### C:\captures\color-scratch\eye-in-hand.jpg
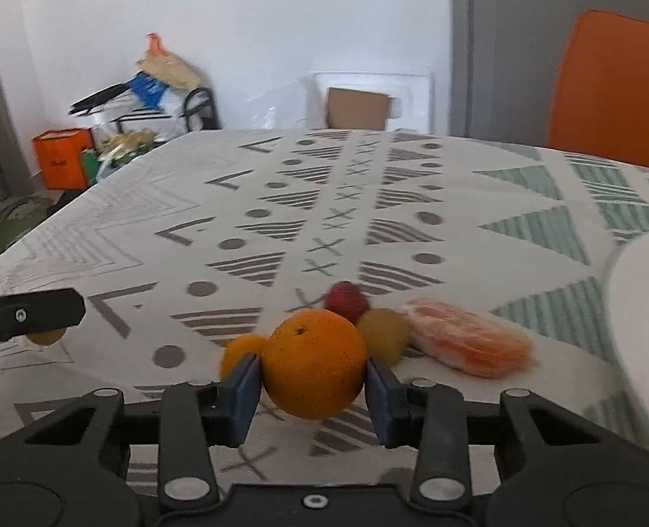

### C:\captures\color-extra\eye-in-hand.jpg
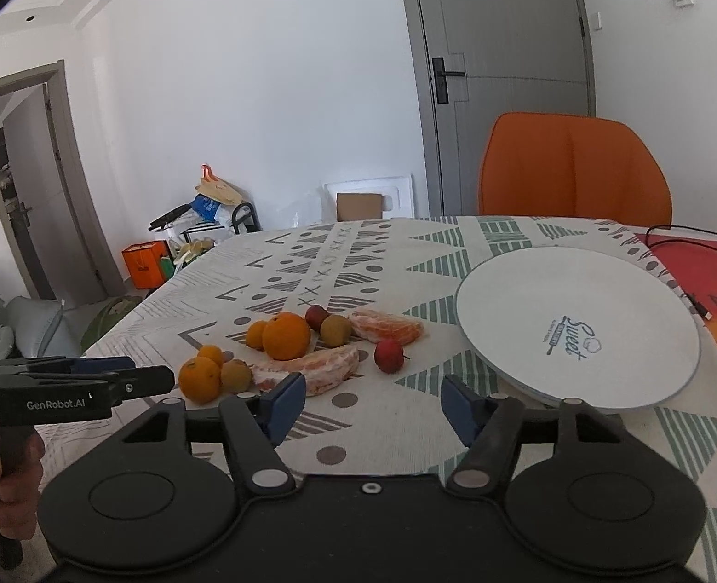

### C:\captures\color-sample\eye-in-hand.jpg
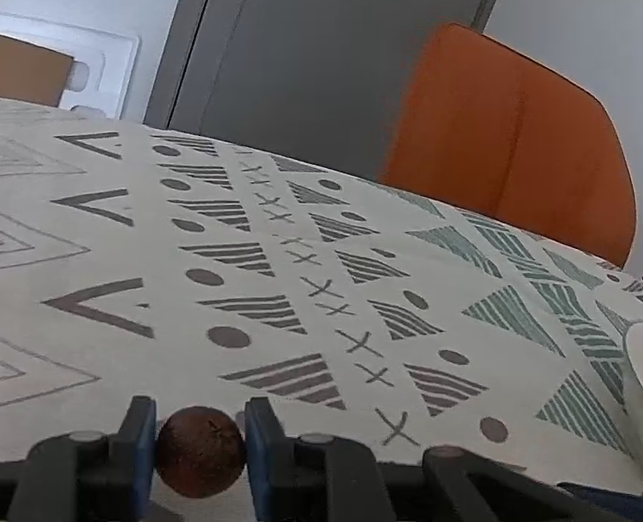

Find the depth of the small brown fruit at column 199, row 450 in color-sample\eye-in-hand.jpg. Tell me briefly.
Depth: 4.9 in.

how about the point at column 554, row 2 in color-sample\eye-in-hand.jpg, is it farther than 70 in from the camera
No.

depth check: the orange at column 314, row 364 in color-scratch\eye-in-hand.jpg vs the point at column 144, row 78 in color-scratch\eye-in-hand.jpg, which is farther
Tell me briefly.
That would be the point at column 144, row 78 in color-scratch\eye-in-hand.jpg.

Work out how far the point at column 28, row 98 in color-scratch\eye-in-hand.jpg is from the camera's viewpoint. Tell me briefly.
That's 77.5 in.

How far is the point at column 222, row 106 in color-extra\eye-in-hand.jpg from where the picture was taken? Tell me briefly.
63.2 in, roughly.

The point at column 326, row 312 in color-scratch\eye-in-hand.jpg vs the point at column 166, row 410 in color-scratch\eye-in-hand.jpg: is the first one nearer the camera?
No.

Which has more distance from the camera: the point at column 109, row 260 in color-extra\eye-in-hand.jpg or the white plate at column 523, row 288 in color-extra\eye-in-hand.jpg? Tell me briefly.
The point at column 109, row 260 in color-extra\eye-in-hand.jpg lies farther out.

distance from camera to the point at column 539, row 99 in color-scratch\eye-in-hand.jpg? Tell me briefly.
Its depth is about 53.1 in.

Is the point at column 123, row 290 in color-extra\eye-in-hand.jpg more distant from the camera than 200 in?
No.

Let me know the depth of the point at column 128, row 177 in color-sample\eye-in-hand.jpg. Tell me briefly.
Roughly 12.8 in from the viewpoint.

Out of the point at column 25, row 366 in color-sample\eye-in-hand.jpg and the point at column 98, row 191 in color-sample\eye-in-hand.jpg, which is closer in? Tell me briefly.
The point at column 25, row 366 in color-sample\eye-in-hand.jpg is in front.

